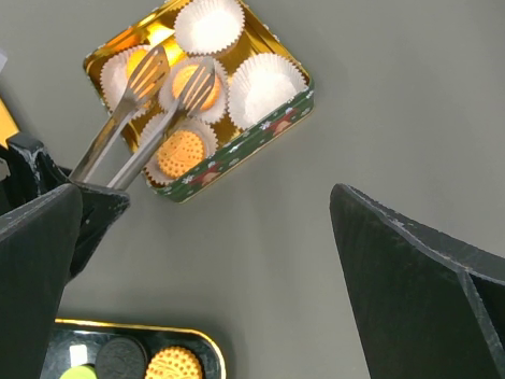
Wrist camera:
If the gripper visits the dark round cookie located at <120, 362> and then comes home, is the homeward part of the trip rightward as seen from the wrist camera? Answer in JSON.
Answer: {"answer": "yes"}
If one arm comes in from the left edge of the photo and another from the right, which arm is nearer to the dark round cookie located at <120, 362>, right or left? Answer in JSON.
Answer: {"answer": "left"}
